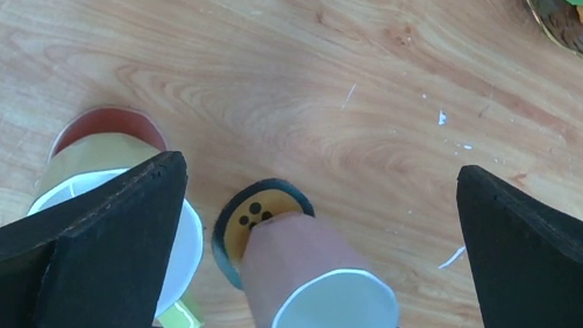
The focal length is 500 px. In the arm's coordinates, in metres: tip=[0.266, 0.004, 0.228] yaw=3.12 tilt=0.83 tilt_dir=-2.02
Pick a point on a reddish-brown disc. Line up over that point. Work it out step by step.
Reddish-brown disc: pixel (107, 120)
Spot straight below the gripper: (194, 88)
Offset right in the image ≈ -0.056 m
Offset up in the image ≈ -0.019 m
Image right, in the arm's axes = (cos(yaw), sin(yaw)) = (cos(3.12), sin(3.12)) = (-1.000, 0.022)
Image up, in the arm's axes = (-sin(yaw), cos(yaw)) = (-0.022, -1.000)
Move = offset right · image right + offset up · image up = -0.056 · (-1.000, 0.022) + (-0.019) · (-0.022, -1.000) = (0.056, 0.018) m
Target = tip + move = (0.266, 0.004) + (0.056, 0.018) = (0.322, 0.022) m
Length of the move = √(0.056² + 0.018²) = 0.059 m
Lined up before the move (within 0.02 m)? 0.059 ≥ 0.02, so no
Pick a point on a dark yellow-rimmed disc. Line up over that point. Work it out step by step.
Dark yellow-rimmed disc: pixel (253, 213)
Spot straight below the gripper: (194, 88)
Offset right in the image ≈ 0.043 m
Offset up in the image ≈ -0.096 m
Image right, in the arm's axes = (cos(yaw), sin(yaw)) = (cos(3.12), sin(3.12)) = (-1.000, 0.022)
Image up, in the arm's axes = (-sin(yaw), cos(yaw)) = (-0.022, -1.000)
Move = offset right · image right + offset up · image up = 0.043 · (-1.000, 0.022) + (-0.096) · (-0.022, -1.000) = (-0.041, 0.097) m
Target = tip + move = (0.266, 0.004) + (-0.041, 0.097) = (0.225, 0.101) m
Length of the move = √((-0.041)² + 0.097²) = 0.105 m
Lined up before the move (within 0.02 m)? 0.105 ≥ 0.02, so no
